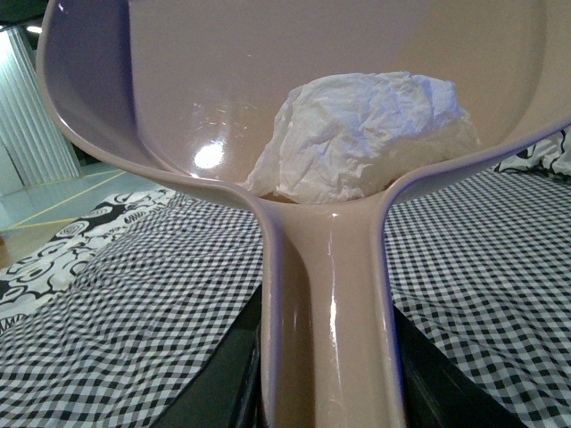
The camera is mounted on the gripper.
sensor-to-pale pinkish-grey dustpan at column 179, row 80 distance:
0.192 m
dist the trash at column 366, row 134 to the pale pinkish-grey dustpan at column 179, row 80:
0.124 m
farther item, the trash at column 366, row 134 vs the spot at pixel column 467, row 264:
The spot at pixel column 467, row 264
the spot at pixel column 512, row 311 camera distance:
0.524 m
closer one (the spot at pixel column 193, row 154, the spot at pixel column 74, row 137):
The spot at pixel column 74, row 137
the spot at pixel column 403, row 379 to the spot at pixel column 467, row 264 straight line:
0.678 m
